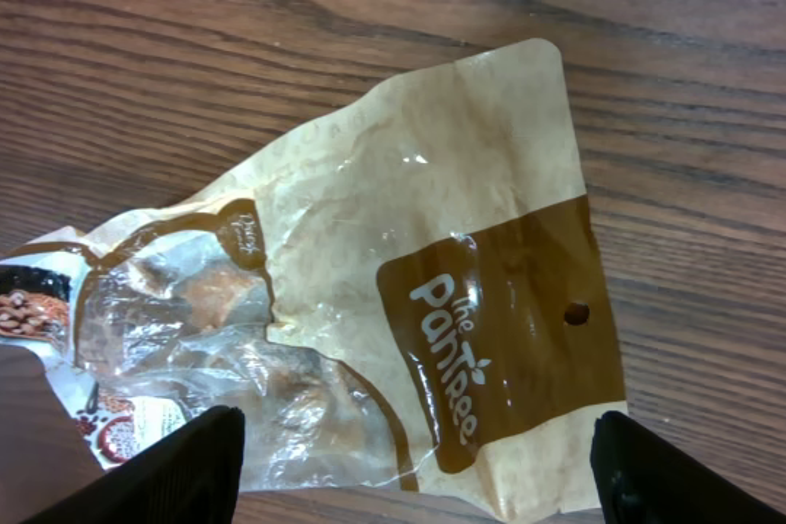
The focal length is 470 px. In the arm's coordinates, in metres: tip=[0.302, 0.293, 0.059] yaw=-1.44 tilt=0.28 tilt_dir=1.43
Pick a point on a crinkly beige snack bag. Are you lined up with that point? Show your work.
Crinkly beige snack bag: pixel (358, 297)
Going straight down, the gripper lands at: (459, 337)
Error right in the picture ≈ -0.027 m
Error up in the picture ≈ 0.011 m
Picture right, in the arm's axes = (cos(yaw), sin(yaw)) = (cos(-1.44), sin(-1.44)) = (0.130, -0.991)
Picture up, in the arm's axes = (-sin(yaw), cos(yaw)) = (0.991, 0.130)
Move = error right × picture right + error up × picture up = -0.027 × (0.130, -0.991) + 0.011 × (0.991, 0.130) = (0.007, 0.028) m
New position = tip + move = (0.302, 0.293) + (0.007, 0.028) = (0.309, 0.321) m
Distance to move = √(0.007² + 0.028²) = 0.029 m
Lined up (within 0.02 m)? 0.029 ≥ 0.02, so no
